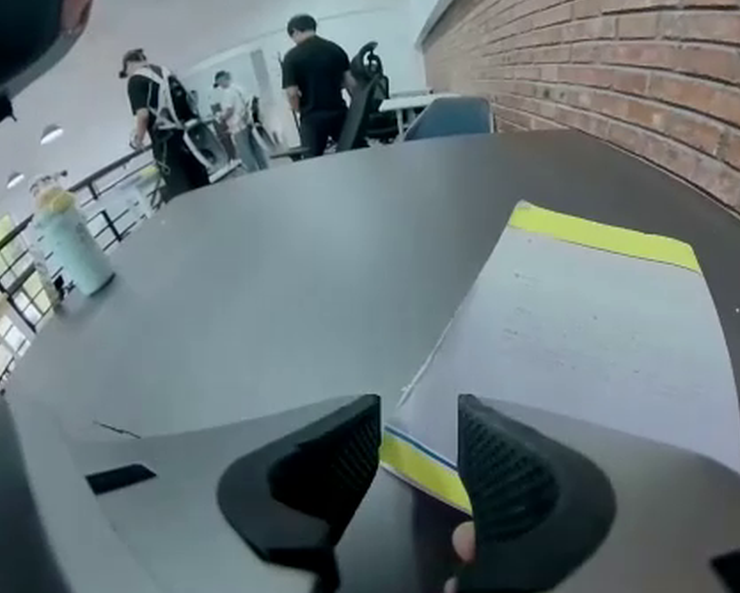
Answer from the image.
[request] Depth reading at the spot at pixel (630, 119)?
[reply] 32.4 centimetres
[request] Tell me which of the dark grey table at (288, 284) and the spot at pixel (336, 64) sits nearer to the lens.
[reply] the dark grey table at (288, 284)
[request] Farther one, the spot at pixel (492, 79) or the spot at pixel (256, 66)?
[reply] the spot at pixel (256, 66)
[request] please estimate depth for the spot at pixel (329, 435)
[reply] 7.7 centimetres
